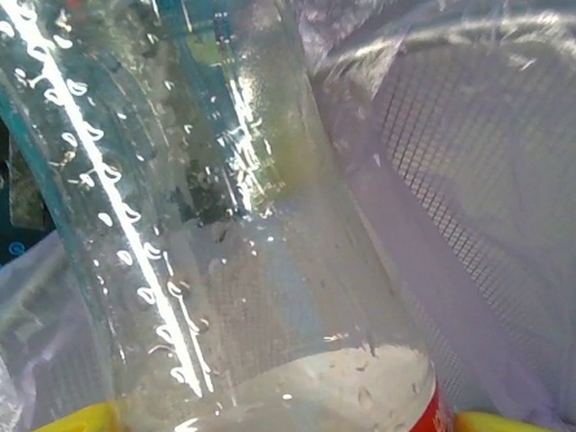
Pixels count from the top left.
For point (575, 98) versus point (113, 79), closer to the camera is point (113, 79).
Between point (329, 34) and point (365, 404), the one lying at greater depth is point (329, 34).
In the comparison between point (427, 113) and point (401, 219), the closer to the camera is point (427, 113).
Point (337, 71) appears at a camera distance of 16.9 centimeters.
